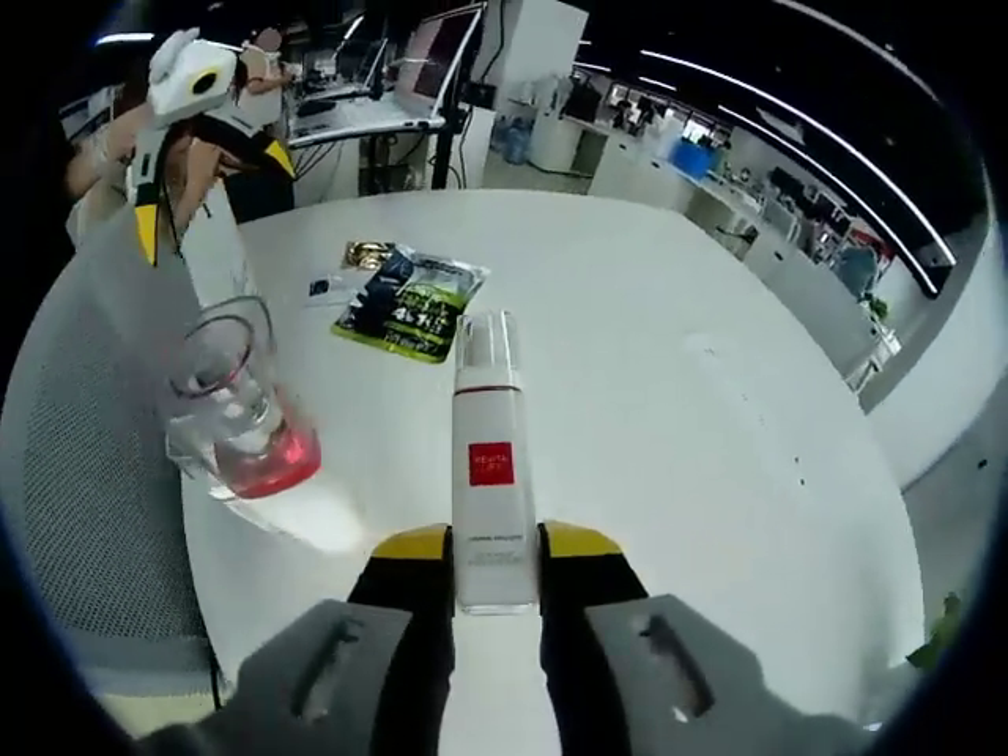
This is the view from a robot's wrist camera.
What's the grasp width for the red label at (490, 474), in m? 0.015
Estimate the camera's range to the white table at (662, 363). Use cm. 34.7
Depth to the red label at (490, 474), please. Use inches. 4.2
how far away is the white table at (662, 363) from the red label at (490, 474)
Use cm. 30.8
